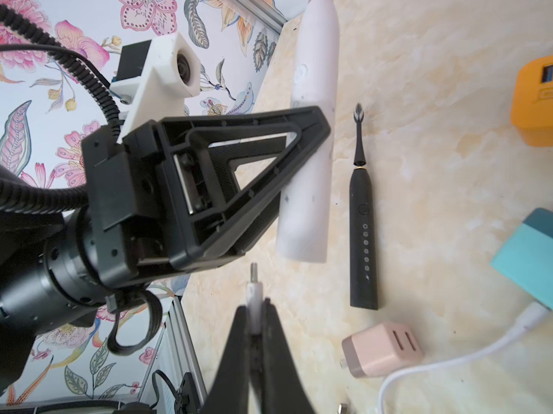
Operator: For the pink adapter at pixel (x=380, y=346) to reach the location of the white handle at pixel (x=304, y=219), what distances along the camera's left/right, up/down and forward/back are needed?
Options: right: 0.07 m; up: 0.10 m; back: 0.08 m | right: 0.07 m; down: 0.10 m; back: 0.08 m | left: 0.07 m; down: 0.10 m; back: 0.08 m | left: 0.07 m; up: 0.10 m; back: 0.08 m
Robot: left: 0.07 m; up: 0.10 m; back: 0.08 m
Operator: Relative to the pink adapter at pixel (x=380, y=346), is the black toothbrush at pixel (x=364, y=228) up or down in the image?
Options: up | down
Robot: up
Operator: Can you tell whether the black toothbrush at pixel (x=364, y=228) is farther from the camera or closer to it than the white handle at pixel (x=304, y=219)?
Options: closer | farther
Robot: farther
